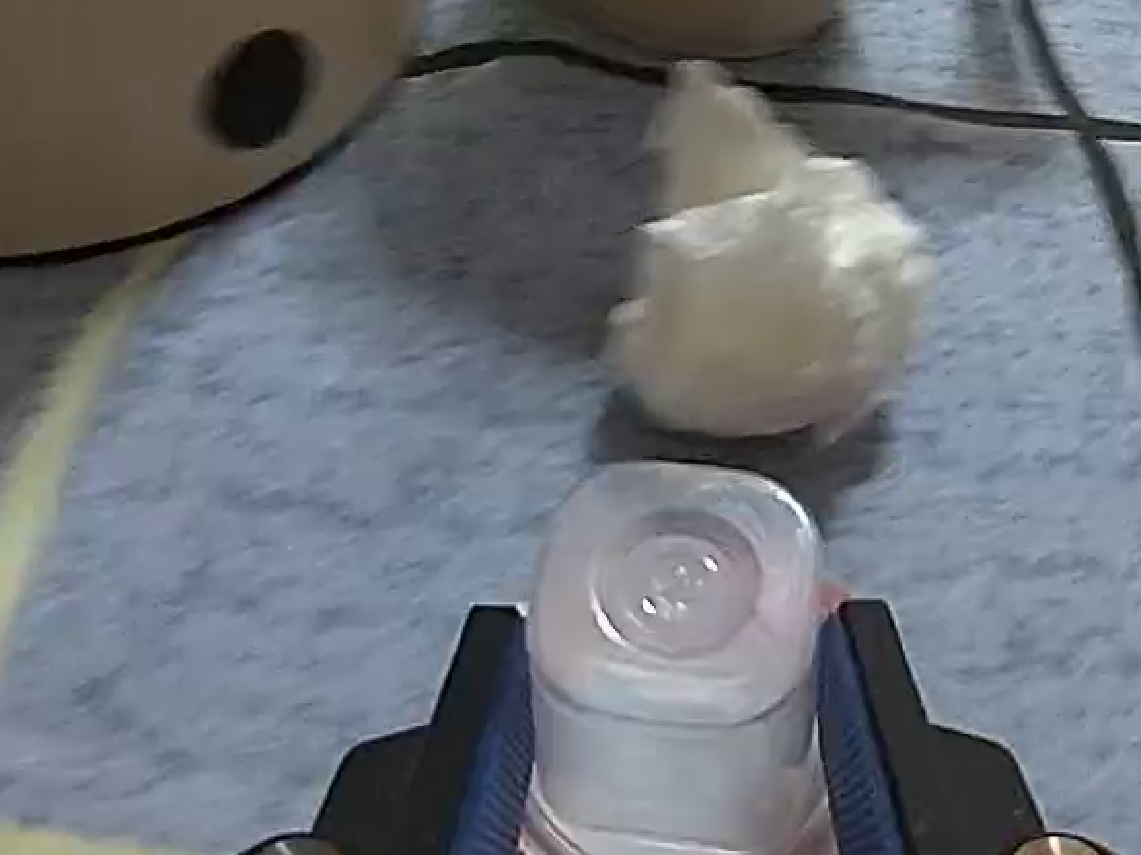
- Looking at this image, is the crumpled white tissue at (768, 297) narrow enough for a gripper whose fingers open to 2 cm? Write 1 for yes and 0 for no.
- 0
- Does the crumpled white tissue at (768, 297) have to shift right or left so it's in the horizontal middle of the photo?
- left
